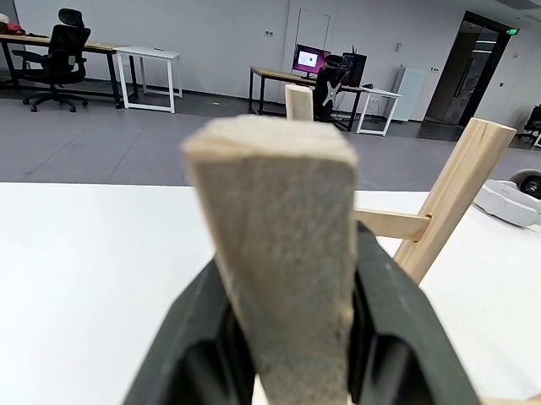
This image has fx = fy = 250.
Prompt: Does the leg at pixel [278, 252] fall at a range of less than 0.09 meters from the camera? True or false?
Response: true

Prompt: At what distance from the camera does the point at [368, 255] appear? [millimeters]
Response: Close to 65 millimeters.

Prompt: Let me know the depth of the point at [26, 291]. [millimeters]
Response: About 280 millimeters from the camera.

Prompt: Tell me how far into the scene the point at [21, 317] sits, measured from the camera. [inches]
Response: Its depth is about 10.0 inches.

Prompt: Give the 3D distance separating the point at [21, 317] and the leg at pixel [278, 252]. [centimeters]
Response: Looks like 34.6 centimeters.

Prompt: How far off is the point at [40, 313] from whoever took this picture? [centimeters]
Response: That's 26.3 centimeters.

